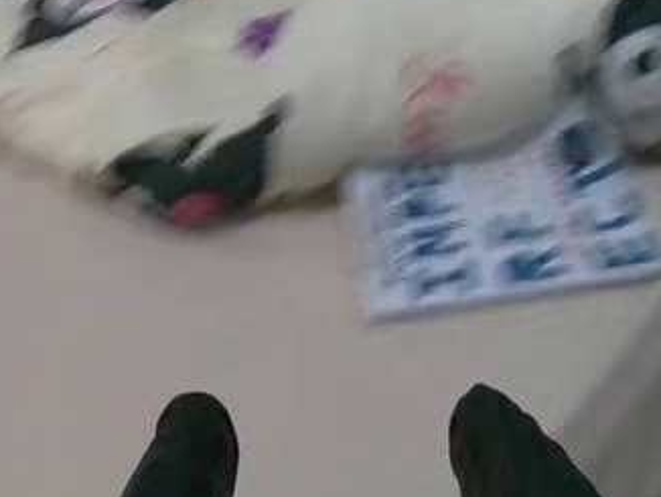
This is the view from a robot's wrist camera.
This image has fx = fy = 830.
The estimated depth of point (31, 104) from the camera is 74.7 cm.
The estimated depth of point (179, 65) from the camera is 73.5 cm.
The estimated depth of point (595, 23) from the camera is 56.7 cm.
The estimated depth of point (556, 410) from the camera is 48.7 cm.
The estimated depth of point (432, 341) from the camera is 52.9 cm.
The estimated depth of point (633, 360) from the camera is 51.6 cm.
